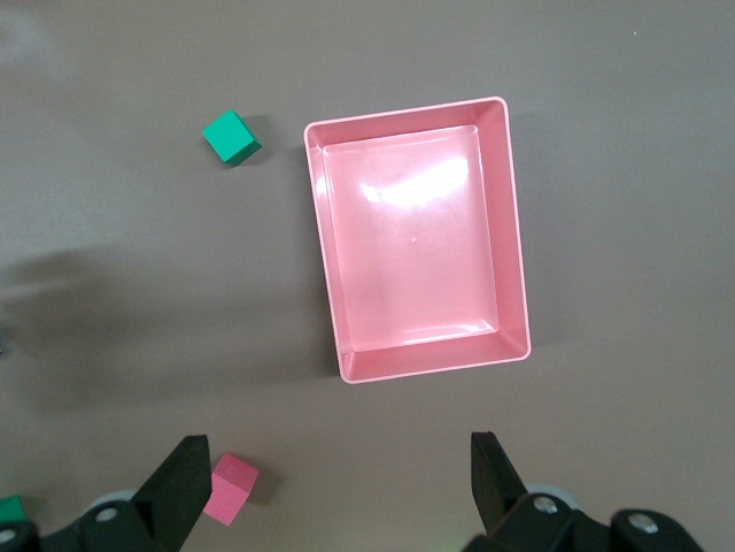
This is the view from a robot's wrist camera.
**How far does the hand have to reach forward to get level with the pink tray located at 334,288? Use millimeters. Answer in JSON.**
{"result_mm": 427}

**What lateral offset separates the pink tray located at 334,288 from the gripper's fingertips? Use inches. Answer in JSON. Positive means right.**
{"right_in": -1.3}

